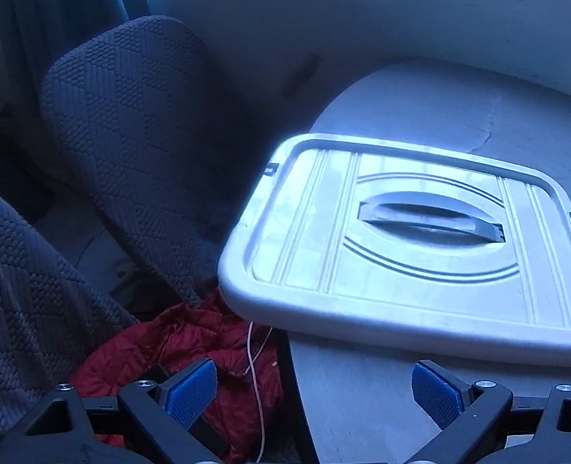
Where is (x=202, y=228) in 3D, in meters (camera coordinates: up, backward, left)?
(0.009, -0.672, 0.154)

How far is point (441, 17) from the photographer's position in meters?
0.572

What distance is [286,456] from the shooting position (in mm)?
415

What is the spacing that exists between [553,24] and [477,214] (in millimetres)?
561

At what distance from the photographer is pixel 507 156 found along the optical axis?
37.2 centimetres

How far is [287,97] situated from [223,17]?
0.239 metres

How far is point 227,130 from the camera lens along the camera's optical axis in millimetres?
741

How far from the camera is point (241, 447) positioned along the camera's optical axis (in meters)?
0.417

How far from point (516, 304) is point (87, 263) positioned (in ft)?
2.546

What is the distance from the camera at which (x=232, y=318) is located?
529mm

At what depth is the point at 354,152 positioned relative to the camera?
35.7 cm

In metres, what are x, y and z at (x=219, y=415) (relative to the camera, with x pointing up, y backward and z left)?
(-0.240, -0.440, 0.092)

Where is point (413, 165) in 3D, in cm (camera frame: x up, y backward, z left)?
(6.7, -33.6, -12.2)

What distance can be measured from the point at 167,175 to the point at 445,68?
53.8 cm

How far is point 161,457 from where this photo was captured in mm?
62

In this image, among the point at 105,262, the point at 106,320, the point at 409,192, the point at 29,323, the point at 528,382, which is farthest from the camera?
the point at 105,262

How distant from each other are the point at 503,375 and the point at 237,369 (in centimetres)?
35.1

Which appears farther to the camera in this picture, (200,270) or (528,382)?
(200,270)

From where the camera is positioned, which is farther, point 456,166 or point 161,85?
point 161,85

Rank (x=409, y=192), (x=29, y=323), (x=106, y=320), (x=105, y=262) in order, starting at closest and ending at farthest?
(x=409, y=192)
(x=29, y=323)
(x=106, y=320)
(x=105, y=262)

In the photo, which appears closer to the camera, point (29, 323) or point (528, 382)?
point (528, 382)

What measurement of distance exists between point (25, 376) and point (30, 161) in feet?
2.523

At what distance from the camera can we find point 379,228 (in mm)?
280
